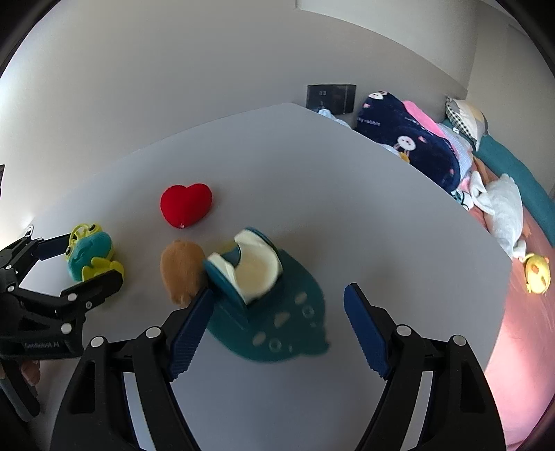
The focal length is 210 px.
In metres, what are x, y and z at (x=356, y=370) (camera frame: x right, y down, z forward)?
(0.049, 0.085, 0.106)

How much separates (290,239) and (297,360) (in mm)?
91

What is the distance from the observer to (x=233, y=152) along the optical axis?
24.7 cm

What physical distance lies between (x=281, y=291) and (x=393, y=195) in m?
0.162

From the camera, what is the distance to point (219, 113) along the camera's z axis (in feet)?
1.038

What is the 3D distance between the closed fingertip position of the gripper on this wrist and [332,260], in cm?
5.1

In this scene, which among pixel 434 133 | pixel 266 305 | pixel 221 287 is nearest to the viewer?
pixel 221 287

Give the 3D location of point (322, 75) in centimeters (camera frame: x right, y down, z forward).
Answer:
(9.8, -35.2, 36.8)

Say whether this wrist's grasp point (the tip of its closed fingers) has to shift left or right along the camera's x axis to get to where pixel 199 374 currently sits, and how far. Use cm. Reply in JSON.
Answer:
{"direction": "left", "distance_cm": 4.9}

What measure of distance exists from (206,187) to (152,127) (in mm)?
203

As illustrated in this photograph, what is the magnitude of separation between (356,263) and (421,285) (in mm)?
62

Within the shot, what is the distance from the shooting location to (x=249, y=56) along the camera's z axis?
26.5 centimetres

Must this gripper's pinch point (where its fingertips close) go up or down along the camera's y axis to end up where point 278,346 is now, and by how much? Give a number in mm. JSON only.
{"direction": "down", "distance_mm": 32}

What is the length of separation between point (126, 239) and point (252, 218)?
12.3 centimetres

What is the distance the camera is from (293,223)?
0.178 m

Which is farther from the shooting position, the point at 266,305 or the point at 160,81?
the point at 160,81

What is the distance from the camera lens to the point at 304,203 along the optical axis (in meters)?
0.192

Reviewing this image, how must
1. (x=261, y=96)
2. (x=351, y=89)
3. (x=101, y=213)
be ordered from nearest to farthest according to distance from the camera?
1. (x=101, y=213)
2. (x=261, y=96)
3. (x=351, y=89)

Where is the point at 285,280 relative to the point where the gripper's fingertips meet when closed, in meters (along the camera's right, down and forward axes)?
(0.004, -0.004, 0.016)

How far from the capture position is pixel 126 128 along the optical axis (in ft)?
0.763

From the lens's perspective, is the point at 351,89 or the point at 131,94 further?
the point at 351,89

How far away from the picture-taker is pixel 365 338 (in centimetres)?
8.2

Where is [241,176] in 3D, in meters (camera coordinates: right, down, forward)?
(-0.038, -0.060, 0.216)

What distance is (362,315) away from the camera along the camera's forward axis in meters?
0.089

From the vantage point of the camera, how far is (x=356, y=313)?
0.097 meters

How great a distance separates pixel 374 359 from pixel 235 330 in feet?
0.280

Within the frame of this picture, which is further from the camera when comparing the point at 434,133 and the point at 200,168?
the point at 434,133
